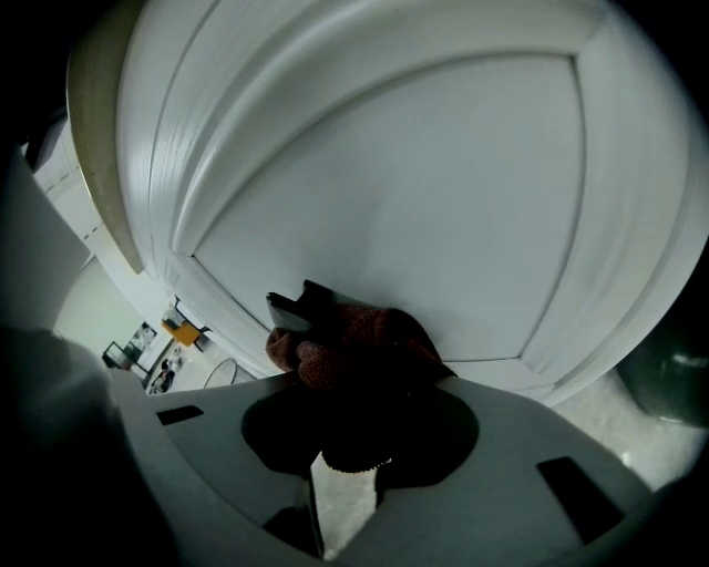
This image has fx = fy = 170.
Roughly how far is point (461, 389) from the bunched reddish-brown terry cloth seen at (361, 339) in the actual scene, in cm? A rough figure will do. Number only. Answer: 6
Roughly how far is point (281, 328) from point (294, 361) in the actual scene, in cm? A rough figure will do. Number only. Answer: 2
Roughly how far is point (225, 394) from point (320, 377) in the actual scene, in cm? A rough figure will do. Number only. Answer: 5
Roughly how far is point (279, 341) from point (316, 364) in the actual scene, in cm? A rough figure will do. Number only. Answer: 4
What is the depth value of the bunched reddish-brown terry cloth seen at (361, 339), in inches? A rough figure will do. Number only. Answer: 3
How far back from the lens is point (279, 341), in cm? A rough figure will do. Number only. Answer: 10
